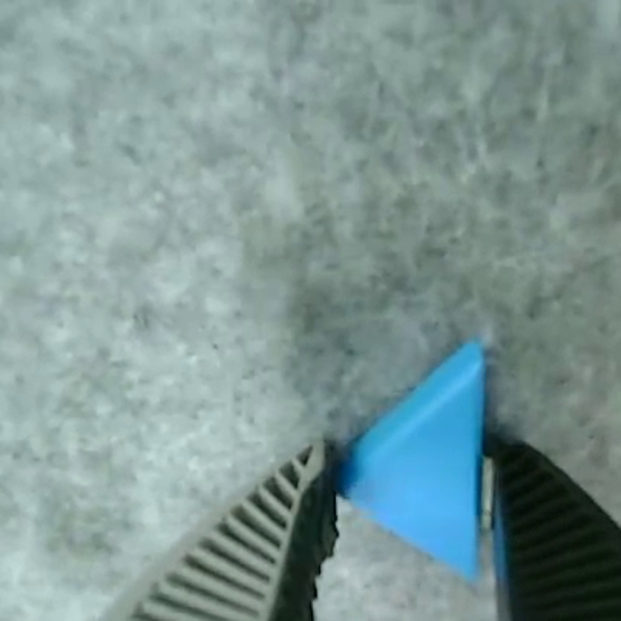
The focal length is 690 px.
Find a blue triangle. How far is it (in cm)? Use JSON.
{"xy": [413, 466], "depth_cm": 10.9}
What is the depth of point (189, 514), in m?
0.12
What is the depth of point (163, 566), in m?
0.09
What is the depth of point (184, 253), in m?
0.10
